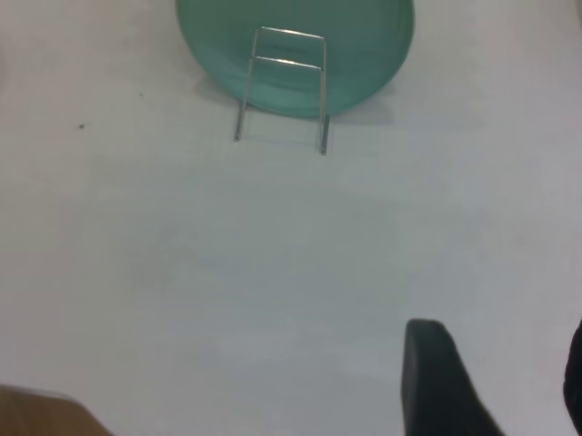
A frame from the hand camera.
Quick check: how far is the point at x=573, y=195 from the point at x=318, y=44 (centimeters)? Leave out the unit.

28.1

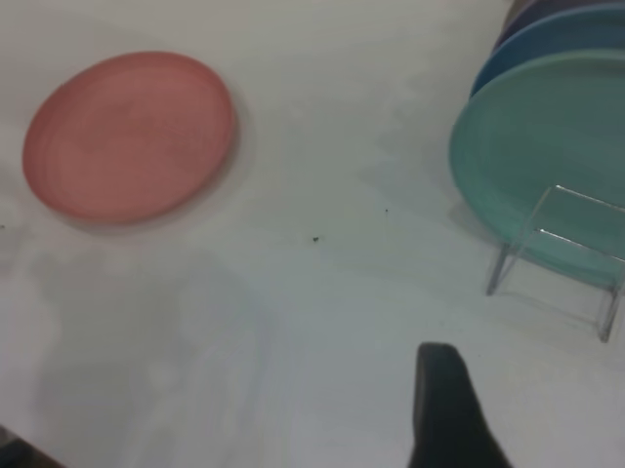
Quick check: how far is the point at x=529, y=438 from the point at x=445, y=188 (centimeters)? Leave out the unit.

21.5

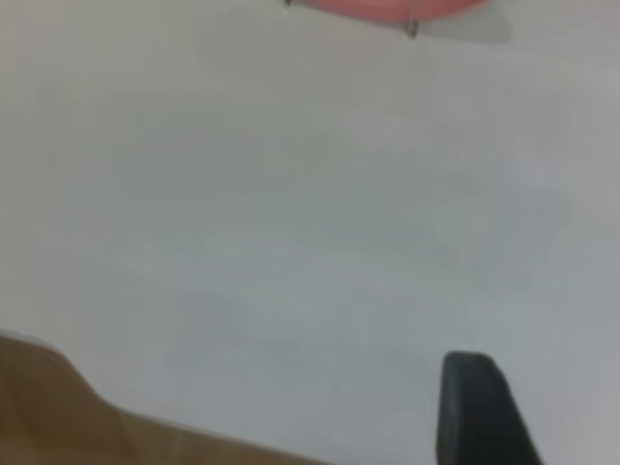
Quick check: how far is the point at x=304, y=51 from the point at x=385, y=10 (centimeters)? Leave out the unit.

6.3

